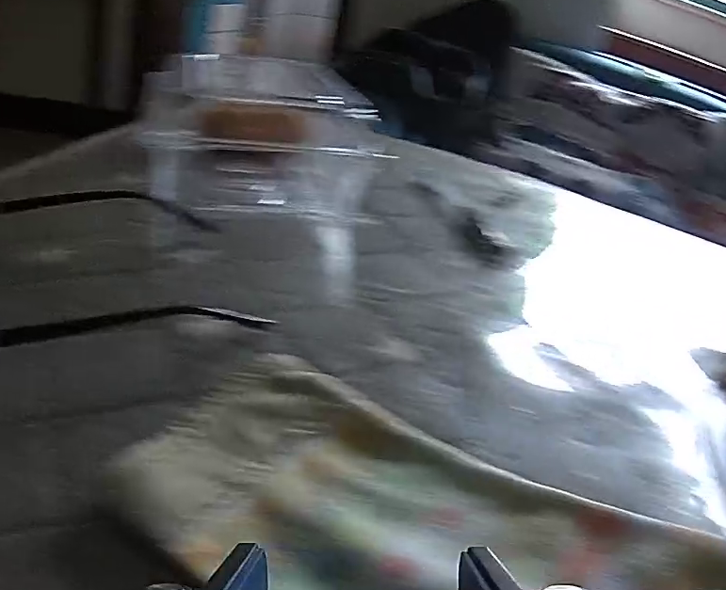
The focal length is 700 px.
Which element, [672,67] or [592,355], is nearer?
[592,355]

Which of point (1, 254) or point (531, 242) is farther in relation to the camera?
point (531, 242)

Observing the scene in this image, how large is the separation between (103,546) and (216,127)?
0.913ft

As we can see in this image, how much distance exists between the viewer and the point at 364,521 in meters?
0.212

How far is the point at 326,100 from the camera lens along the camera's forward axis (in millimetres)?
432

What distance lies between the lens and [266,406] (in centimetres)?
25.4

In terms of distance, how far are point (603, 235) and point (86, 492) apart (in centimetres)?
44.1

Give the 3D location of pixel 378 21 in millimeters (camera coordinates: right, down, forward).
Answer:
(47, -893, 2150)

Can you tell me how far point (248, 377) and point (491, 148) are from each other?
5.324 ft

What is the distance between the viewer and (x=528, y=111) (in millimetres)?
1853

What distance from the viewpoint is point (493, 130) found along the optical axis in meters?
1.833

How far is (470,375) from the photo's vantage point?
0.311 meters

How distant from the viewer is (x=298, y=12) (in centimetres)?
420.8

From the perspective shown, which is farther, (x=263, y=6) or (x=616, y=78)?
(x=263, y=6)

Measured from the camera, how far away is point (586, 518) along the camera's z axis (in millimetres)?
228

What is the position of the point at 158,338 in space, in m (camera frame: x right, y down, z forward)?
(-0.088, 0.017, 0.292)

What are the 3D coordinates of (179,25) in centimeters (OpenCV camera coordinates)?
(-70.9, -107.3, 254.4)

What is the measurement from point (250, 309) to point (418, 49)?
137.3 cm

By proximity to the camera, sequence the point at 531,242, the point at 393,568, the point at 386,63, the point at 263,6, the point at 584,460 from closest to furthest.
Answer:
the point at 393,568
the point at 584,460
the point at 531,242
the point at 386,63
the point at 263,6

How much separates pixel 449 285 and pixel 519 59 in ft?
5.508

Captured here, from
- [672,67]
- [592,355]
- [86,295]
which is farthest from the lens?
[672,67]

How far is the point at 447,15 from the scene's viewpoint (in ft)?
6.097

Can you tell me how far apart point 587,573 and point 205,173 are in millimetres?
318
